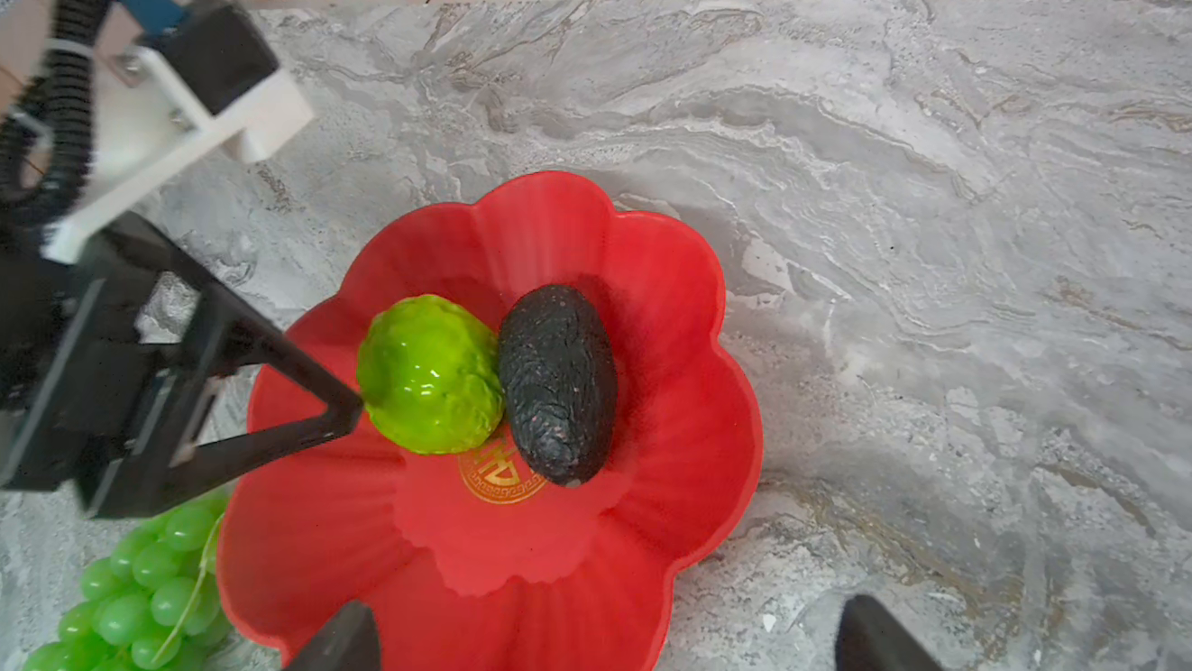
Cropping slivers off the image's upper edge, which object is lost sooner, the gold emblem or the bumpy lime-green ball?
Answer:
The bumpy lime-green ball
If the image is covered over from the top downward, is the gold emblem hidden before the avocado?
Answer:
No
